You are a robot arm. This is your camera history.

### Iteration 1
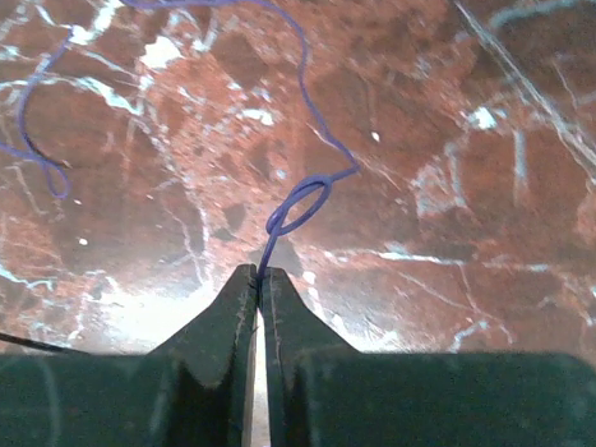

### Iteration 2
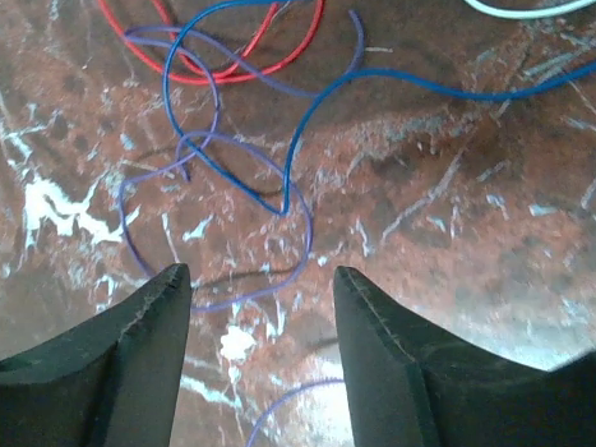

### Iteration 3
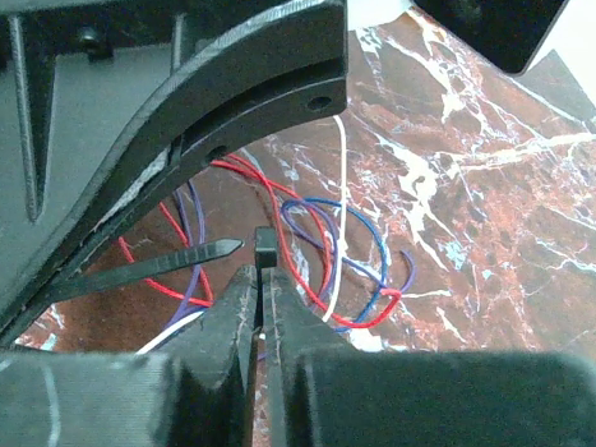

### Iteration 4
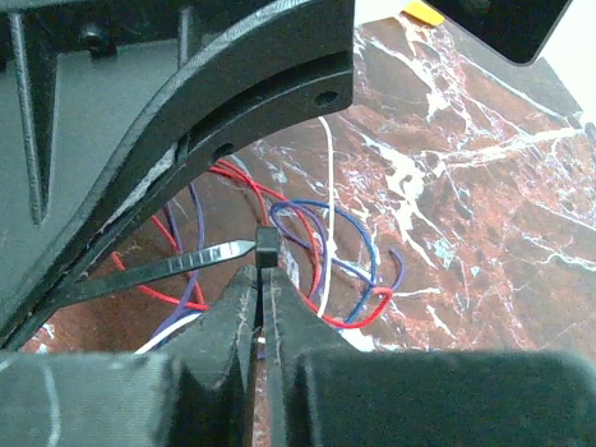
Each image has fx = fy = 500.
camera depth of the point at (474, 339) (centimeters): 27.6
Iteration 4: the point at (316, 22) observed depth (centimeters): 10.8
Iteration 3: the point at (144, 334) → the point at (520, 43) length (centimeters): 15.8
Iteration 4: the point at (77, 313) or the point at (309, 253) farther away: point at (309, 253)
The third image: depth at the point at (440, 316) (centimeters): 26.9
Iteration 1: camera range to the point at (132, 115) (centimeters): 27.7
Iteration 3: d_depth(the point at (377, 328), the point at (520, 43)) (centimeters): 12.3
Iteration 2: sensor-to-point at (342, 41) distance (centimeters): 17.1
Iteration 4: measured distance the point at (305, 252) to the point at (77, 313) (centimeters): 11.3
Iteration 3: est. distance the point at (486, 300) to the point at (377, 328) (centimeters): 8.4
